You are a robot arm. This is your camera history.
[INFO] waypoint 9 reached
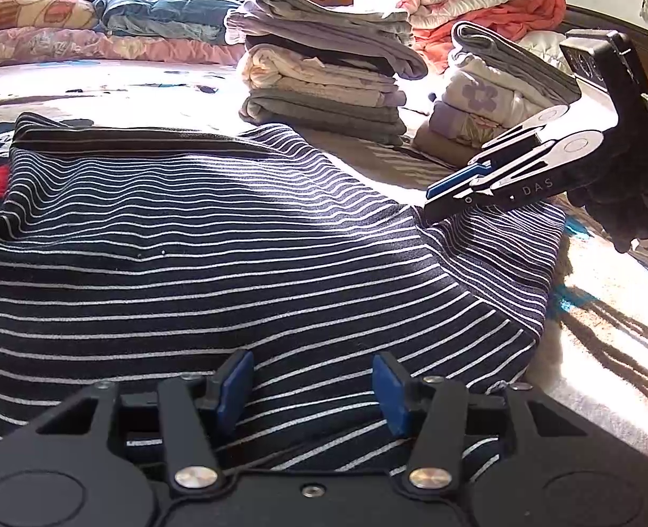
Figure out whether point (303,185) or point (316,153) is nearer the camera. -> Point (303,185), by the look of it.
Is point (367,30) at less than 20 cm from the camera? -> No.
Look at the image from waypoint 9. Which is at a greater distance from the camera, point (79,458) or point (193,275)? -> It's point (193,275).
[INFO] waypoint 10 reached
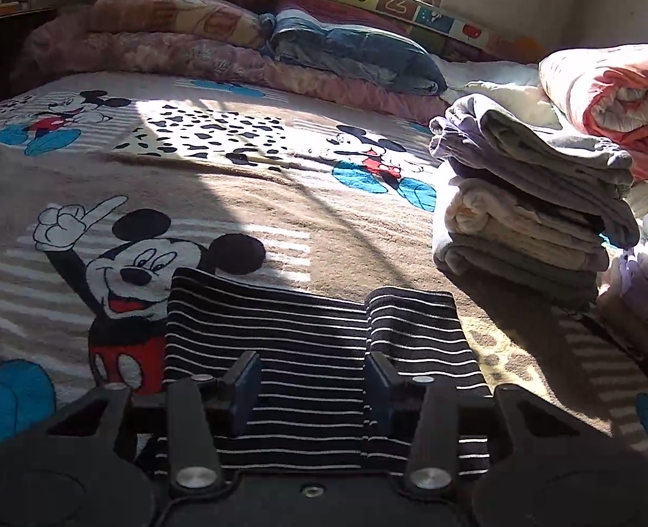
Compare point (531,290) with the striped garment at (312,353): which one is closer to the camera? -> The striped garment at (312,353), by the look of it.
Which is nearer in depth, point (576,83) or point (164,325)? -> Point (164,325) is nearer.
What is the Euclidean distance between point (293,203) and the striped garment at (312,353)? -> That's roughly 24.7 cm.
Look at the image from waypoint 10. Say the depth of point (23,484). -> It's 4.4 cm away.
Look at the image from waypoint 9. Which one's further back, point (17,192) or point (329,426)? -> Point (17,192) lies farther out.
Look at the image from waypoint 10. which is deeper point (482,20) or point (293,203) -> Point (482,20) lies farther out.
